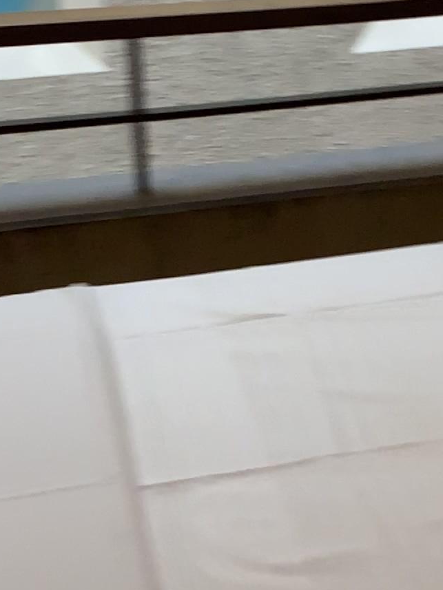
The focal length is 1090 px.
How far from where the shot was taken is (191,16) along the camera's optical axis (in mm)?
2457

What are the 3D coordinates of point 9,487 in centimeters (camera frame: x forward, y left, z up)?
(126, 23, -21)

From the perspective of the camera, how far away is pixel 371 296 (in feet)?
5.33

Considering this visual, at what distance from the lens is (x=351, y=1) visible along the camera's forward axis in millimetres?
2542

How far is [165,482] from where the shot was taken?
1.26 meters

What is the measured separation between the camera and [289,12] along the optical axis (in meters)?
2.49

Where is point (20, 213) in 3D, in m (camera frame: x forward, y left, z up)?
(2.54, 0.46, 0.19)

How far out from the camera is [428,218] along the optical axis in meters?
2.67

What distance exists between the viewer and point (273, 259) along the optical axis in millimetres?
2556

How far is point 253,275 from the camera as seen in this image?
5.57 feet

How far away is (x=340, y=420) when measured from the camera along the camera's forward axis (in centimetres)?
136
